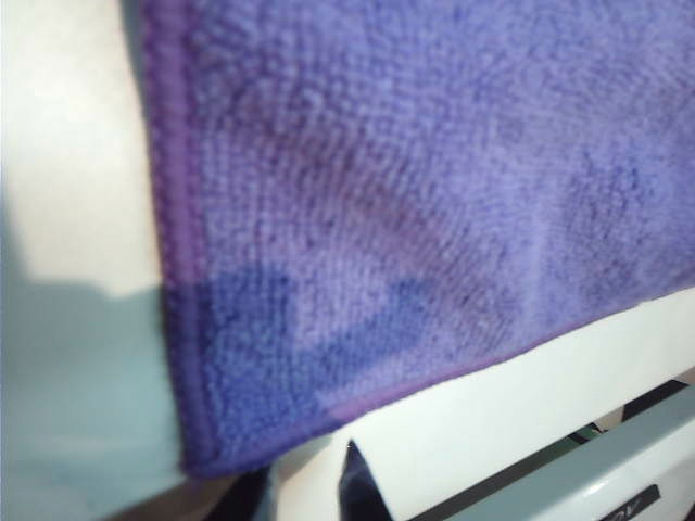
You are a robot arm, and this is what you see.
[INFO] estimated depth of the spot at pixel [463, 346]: 11.3cm
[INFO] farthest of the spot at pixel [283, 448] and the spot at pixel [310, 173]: the spot at pixel [283, 448]
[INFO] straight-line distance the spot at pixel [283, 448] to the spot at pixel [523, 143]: 7.3cm
